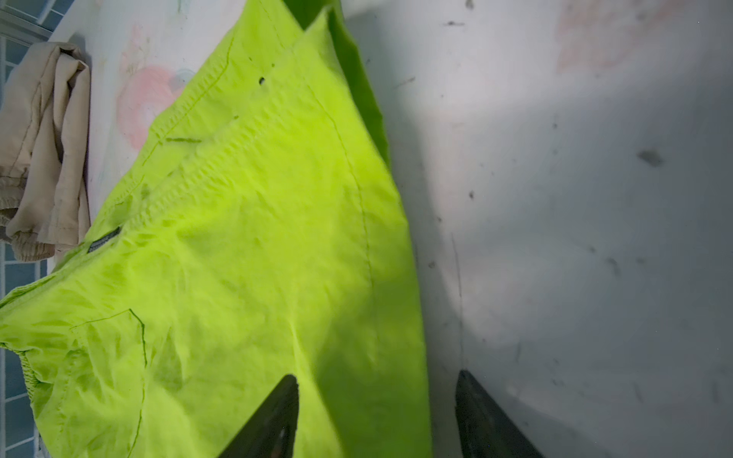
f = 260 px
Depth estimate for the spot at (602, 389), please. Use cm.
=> 7.7 centimeters
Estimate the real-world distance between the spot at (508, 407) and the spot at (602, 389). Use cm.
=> 2.8 centimeters
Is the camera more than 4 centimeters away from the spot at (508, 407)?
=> yes
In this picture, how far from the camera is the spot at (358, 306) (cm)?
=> 10.1 centimeters
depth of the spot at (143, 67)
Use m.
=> 0.244 meters
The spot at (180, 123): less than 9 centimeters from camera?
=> no
